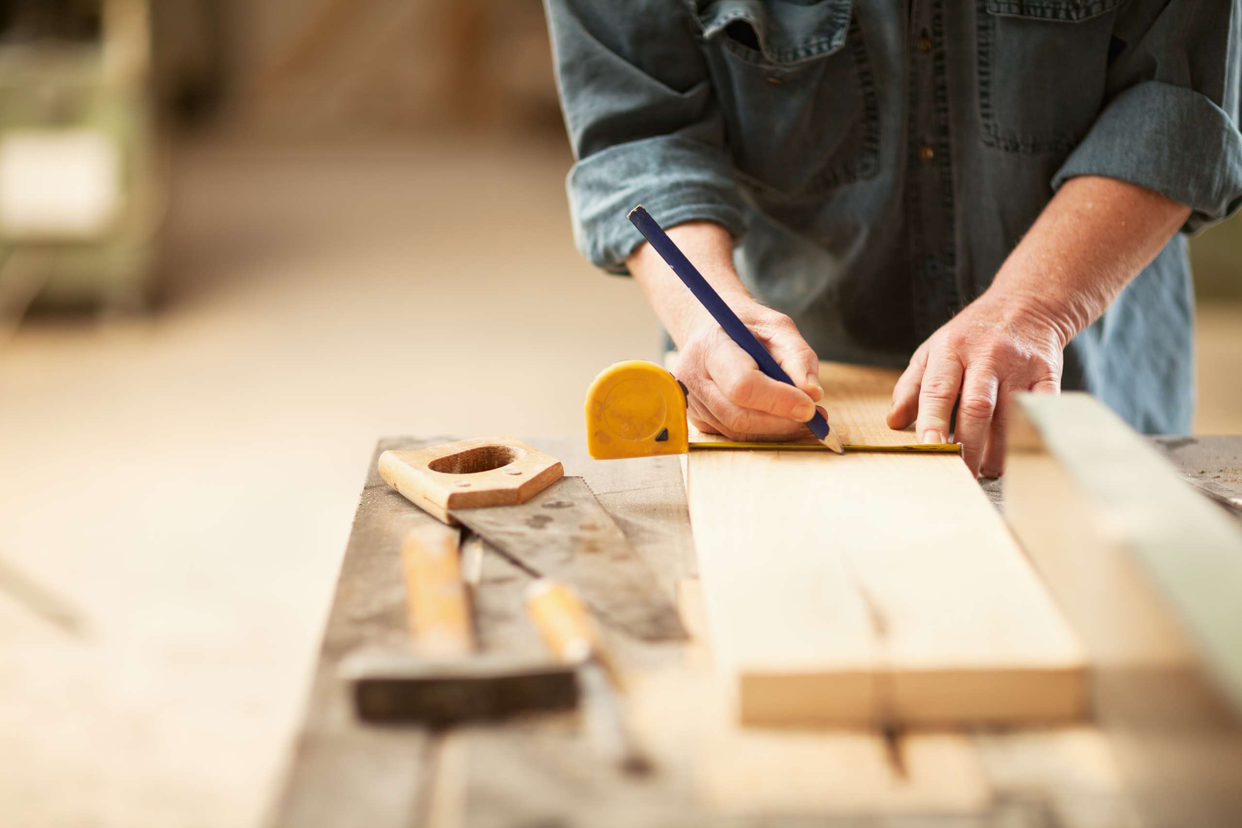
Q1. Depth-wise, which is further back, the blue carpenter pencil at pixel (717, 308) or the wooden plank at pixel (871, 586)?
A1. the blue carpenter pencil

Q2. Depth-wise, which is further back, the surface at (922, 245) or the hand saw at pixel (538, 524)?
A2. the surface at (922, 245)

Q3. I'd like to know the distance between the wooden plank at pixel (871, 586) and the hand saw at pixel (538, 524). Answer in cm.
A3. 20 centimetres

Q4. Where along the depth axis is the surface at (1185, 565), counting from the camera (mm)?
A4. 738 millimetres

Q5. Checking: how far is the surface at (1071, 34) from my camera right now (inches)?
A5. 46 inches

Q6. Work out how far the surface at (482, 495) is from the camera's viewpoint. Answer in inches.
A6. 38 inches

